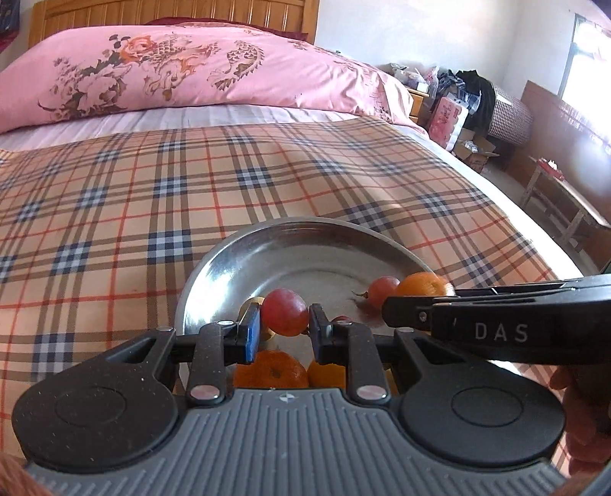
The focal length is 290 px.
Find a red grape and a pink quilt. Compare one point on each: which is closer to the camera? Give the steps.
Red grape: at (284, 311), depth ≈ 14.1 cm
Pink quilt: at (172, 72), depth ≈ 54.0 cm
Depths: 14.1 < 54.0
Closer: red grape
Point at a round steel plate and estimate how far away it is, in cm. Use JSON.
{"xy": [228, 263], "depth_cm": 20.5}
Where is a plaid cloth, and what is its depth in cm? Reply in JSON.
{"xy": [152, 198], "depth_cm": 27.9}
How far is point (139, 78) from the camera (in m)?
0.506
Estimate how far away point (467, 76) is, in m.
1.876
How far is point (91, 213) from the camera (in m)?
0.249
